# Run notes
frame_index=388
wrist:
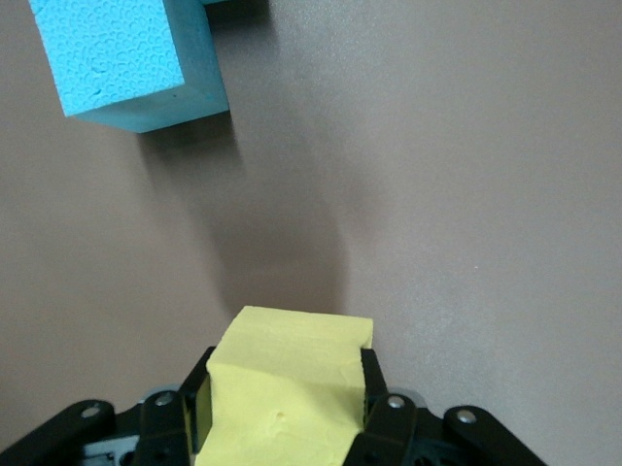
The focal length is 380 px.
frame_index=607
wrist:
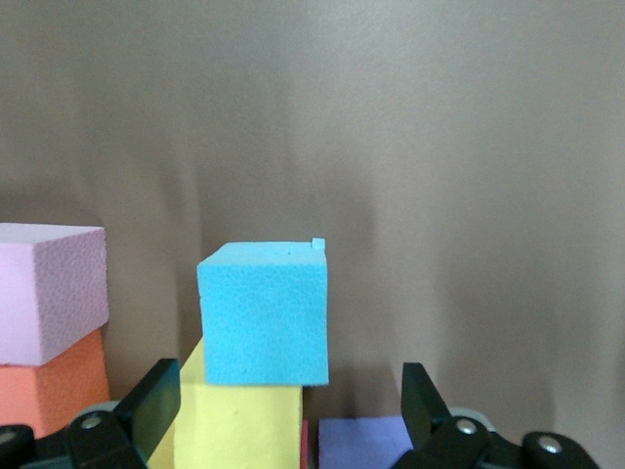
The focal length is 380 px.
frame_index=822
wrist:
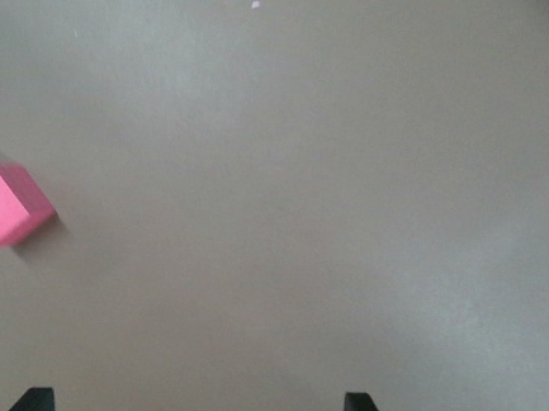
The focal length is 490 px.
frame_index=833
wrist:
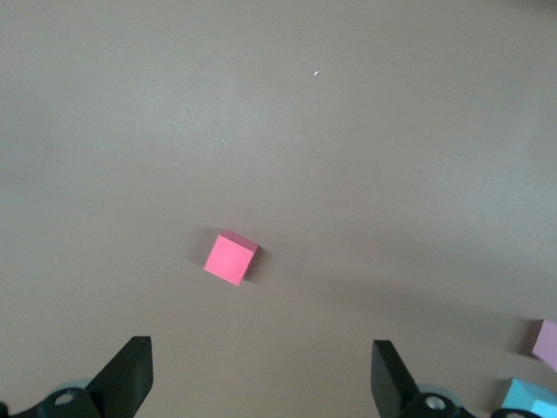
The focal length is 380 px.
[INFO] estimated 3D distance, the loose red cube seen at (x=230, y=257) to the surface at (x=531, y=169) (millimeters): 490
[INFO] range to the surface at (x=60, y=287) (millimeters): 657
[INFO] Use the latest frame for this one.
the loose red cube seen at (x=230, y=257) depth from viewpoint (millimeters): 569
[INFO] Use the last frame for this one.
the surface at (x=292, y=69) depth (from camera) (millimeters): 592
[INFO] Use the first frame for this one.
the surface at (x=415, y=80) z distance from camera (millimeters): 206
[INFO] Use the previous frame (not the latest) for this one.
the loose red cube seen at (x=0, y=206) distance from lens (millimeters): 436
